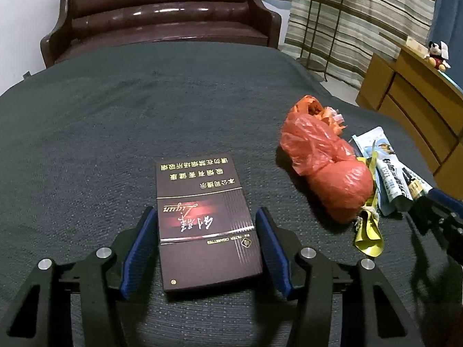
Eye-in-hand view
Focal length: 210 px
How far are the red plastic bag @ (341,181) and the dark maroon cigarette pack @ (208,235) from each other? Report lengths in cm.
The 3D distance between the red plastic bag @ (341,181) and the dark maroon cigarette pack @ (208,235) comes to 9.6 centimetres.

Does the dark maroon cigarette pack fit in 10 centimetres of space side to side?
Yes

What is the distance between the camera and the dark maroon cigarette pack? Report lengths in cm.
The camera depth at the dark maroon cigarette pack is 11.0 centimetres.

